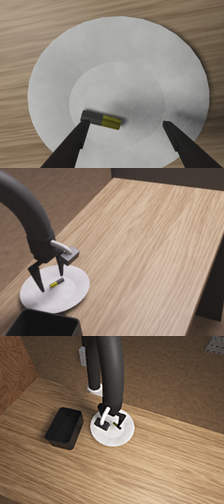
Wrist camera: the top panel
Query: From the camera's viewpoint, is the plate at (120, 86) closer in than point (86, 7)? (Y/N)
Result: N
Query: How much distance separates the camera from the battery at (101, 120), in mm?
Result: Roughly 172 millimeters.
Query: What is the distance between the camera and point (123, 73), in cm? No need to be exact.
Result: 16 centimeters, roughly.
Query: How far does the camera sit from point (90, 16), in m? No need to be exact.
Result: Approximately 0.15 meters.
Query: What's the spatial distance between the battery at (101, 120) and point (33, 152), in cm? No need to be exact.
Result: 13 centimeters or so.
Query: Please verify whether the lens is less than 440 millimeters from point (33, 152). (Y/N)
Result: Y
